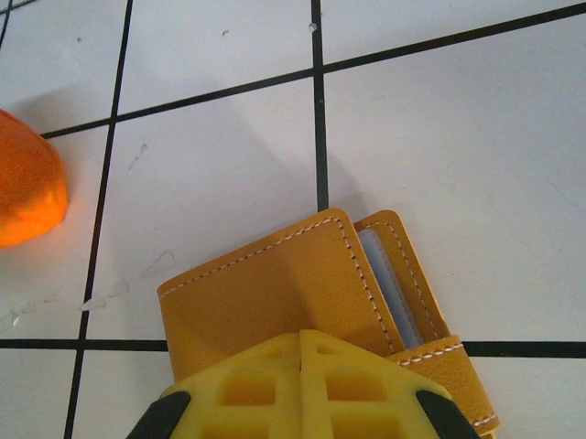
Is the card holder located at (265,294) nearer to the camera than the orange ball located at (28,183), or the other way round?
The card holder is closer to the camera.

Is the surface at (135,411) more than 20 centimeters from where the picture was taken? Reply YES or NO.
NO

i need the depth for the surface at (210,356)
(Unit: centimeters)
It's 9.8 centimeters away.

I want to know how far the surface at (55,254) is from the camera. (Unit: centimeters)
Looks like 14.5 centimeters.

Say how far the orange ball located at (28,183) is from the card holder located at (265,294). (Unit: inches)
Best guess: 4.7 inches.

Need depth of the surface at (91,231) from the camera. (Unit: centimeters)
Depth: 14.2 centimeters.

